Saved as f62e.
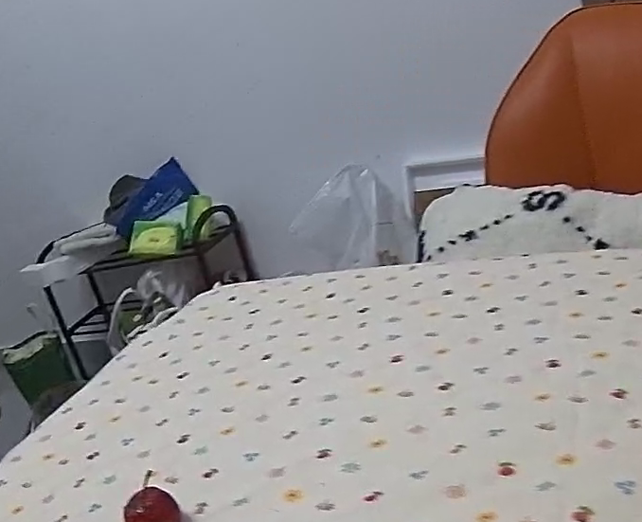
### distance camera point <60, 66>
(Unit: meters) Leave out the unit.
2.03

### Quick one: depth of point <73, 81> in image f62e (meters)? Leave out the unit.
2.04

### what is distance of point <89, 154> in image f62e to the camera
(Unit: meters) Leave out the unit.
2.12

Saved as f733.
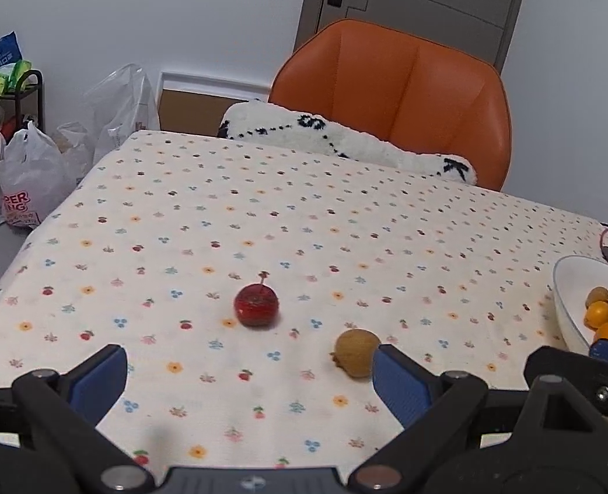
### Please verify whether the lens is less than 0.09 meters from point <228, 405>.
nope

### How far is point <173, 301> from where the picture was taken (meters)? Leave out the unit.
0.25

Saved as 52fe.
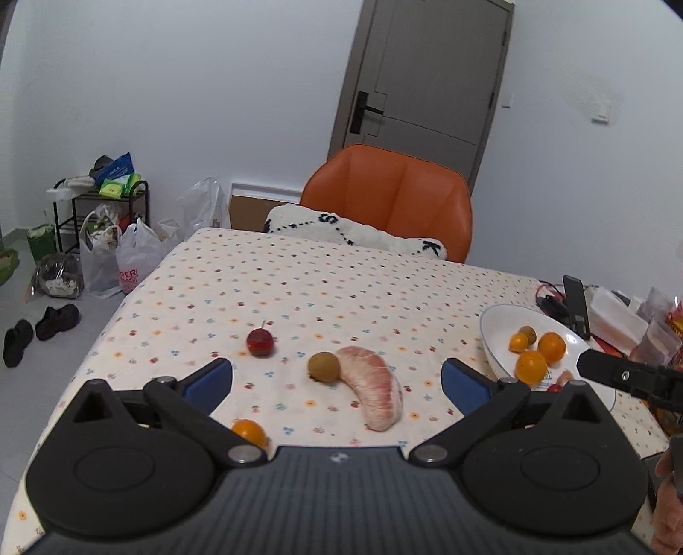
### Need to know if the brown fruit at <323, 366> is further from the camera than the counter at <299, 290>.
nope

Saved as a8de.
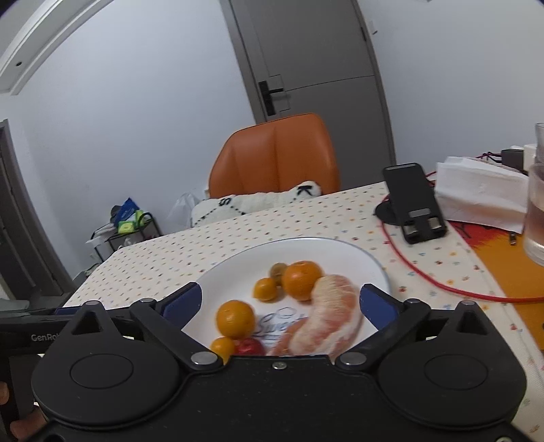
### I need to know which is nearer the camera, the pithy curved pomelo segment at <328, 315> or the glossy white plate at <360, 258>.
pithy curved pomelo segment

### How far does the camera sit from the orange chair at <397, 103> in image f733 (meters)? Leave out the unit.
0.84

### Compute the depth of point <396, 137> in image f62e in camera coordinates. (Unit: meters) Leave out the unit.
1.77

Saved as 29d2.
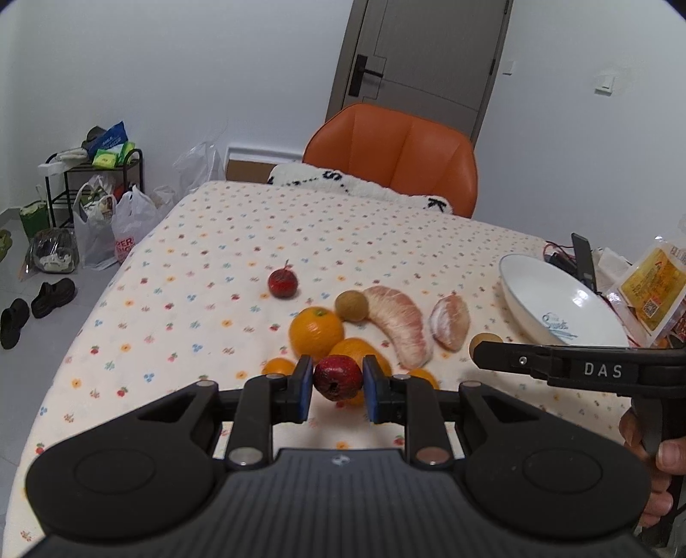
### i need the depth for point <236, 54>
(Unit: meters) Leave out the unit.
1.23

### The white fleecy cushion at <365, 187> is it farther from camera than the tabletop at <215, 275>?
yep

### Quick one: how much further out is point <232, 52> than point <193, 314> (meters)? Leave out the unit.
0.99

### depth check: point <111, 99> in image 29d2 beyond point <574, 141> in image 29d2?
yep

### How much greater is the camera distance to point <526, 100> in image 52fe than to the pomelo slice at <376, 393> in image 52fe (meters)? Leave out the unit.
0.97

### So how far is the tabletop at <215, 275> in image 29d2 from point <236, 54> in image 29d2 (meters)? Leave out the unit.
1.56

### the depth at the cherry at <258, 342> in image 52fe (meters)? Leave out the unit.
0.27

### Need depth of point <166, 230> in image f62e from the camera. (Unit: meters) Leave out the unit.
1.87

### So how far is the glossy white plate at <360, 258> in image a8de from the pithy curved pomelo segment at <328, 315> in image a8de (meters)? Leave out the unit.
0.07

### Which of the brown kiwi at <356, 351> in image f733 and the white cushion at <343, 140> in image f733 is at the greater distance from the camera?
white cushion

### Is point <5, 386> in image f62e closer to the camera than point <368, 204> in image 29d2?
nope

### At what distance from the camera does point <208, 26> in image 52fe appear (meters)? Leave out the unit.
1.15

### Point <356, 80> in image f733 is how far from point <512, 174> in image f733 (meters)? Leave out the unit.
1.02

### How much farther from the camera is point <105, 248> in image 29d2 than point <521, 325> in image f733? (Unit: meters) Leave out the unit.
0.91

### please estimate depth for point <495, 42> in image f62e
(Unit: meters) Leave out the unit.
1.58

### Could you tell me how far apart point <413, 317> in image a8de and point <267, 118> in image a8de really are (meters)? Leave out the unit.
1.65

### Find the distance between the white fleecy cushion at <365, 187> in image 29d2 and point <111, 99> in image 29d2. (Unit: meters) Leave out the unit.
1.61

